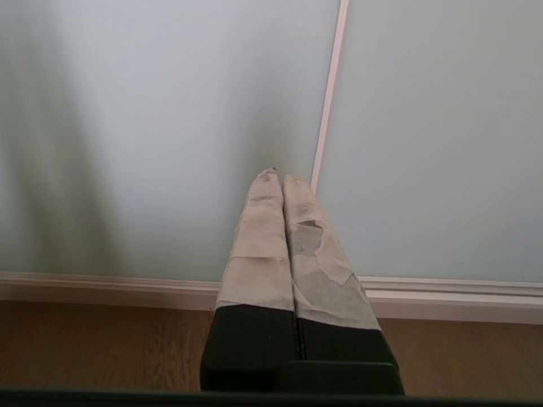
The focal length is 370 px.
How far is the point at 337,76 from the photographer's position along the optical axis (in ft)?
2.01

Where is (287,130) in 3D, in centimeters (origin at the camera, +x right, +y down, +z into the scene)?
(2.7, -13.2, 66.6)

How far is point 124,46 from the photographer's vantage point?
1.869 feet

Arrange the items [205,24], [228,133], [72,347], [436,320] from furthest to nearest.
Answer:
[436,320], [72,347], [228,133], [205,24]

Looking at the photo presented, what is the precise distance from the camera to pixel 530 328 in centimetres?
94.6

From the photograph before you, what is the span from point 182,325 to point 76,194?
1.306ft

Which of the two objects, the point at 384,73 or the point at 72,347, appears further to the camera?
the point at 72,347

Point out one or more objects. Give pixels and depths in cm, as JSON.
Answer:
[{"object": "wooden floor", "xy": [52, 345], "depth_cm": 79.5}]

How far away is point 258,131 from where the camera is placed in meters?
0.66

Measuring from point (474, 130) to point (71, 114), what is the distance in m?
0.73

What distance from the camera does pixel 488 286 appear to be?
2.987 feet

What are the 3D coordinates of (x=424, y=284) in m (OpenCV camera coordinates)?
(0.366, 0.195, 0.901)

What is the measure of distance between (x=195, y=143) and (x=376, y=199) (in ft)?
1.25

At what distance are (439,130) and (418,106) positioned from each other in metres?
0.07

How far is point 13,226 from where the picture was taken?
0.78 meters

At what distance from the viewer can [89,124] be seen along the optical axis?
2.113ft

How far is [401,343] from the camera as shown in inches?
34.48

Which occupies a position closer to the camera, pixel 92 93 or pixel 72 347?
pixel 92 93
